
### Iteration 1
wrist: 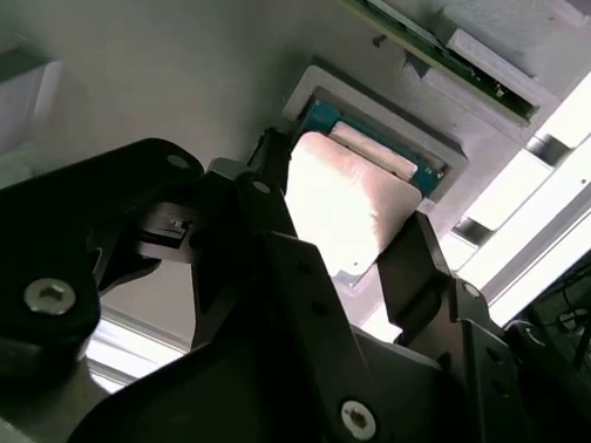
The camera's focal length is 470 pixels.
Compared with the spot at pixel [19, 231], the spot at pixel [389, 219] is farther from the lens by 3.0 inches.
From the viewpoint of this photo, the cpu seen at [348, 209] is 5.9 inches away.
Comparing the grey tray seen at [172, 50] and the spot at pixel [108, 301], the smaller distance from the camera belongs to the grey tray seen at [172, 50].
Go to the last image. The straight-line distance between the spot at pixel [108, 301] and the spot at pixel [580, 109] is 7.7 inches.

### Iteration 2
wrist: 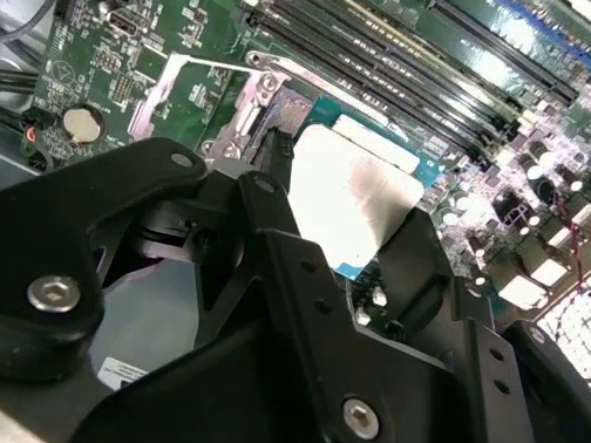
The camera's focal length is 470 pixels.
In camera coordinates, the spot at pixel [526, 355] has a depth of 4.2 inches.
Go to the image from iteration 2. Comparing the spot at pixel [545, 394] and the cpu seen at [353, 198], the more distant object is the cpu seen at [353, 198].
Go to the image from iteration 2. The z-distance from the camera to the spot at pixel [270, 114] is 9.8 inches.
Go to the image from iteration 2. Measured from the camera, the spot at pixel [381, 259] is 6.4 inches away.
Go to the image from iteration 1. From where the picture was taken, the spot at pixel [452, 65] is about 4.6 inches away.
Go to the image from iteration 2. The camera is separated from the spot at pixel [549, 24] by 8.0 inches.
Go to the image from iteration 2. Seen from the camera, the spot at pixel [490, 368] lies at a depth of 3.5 inches.
